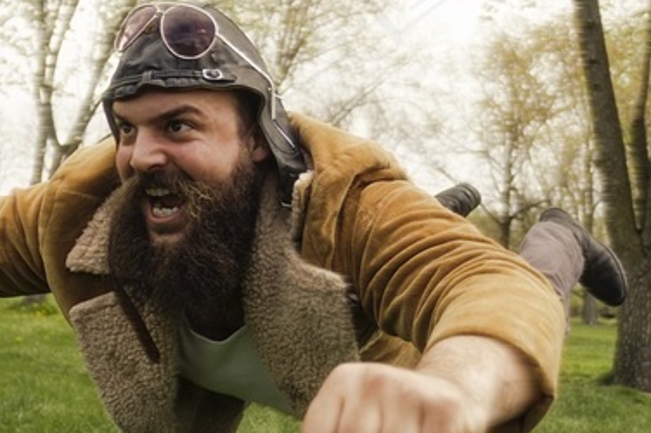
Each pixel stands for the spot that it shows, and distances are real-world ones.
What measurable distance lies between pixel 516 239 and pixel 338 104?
53.4 feet

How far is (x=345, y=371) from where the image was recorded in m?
1.10

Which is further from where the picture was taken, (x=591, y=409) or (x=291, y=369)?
(x=591, y=409)

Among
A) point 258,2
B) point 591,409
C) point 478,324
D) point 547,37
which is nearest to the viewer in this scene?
point 478,324

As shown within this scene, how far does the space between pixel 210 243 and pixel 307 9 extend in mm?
19088

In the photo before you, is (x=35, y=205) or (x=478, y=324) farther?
(x=35, y=205)

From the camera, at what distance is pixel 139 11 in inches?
129

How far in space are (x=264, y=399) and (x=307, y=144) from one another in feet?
3.79

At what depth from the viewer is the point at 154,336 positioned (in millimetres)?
3002

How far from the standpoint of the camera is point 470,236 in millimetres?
2119

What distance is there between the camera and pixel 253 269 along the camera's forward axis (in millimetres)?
2799

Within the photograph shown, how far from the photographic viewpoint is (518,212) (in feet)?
107

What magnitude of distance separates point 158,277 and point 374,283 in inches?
39.0

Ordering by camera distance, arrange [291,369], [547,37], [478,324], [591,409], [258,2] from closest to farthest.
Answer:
1. [478,324]
2. [291,369]
3. [591,409]
4. [258,2]
5. [547,37]

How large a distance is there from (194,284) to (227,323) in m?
0.27

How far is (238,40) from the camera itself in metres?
3.12

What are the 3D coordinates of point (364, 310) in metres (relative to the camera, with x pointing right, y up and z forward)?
(0.14, -0.34, 2.68)

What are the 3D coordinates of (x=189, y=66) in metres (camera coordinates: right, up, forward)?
(-0.53, 0.59, 2.94)

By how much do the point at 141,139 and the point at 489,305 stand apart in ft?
5.81

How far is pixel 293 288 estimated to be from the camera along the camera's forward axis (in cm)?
262

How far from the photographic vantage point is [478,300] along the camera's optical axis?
5.46 ft

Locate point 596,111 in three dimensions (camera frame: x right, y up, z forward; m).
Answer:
(3.29, 1.27, 8.89)
